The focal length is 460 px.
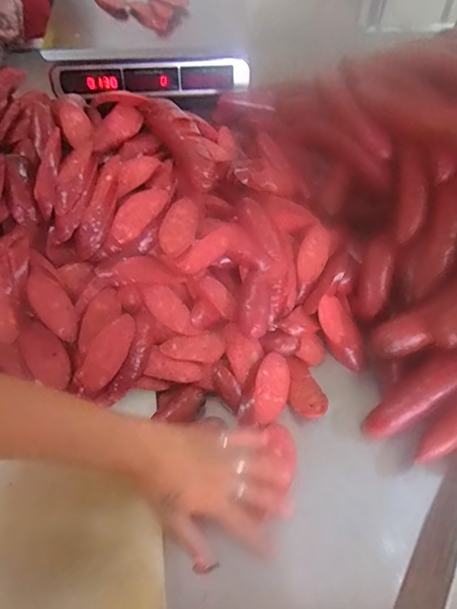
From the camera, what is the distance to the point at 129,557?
1.340ft

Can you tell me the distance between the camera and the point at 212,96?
0.850 metres

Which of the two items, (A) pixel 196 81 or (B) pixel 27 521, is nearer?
(B) pixel 27 521

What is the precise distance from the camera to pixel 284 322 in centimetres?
53.6

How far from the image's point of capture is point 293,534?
47.5 centimetres

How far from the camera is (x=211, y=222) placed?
553 millimetres

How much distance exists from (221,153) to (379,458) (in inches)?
17.16

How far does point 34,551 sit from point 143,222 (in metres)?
0.343

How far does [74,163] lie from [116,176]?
48 mm

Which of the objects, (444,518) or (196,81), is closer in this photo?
(444,518)

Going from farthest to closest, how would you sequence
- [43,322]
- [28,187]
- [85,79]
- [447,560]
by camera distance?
[85,79]
[28,187]
[43,322]
[447,560]

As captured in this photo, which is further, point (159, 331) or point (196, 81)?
point (196, 81)

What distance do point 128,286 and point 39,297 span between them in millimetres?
92

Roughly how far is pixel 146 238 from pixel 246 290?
0.130 m

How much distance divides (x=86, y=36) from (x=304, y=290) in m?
0.680

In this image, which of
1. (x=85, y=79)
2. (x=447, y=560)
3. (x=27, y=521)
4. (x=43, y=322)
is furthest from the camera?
(x=85, y=79)

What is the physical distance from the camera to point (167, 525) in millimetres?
416

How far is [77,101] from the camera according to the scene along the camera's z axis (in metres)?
0.590

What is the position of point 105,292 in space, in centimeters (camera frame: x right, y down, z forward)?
(-13.5, -1.3, 50.0)

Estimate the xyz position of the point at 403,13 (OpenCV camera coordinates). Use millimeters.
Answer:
(696, -1157, 1832)

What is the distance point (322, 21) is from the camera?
6.973 feet

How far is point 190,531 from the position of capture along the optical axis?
0.421m

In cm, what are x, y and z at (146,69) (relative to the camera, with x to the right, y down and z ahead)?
(-14.6, -41.7, 81.3)
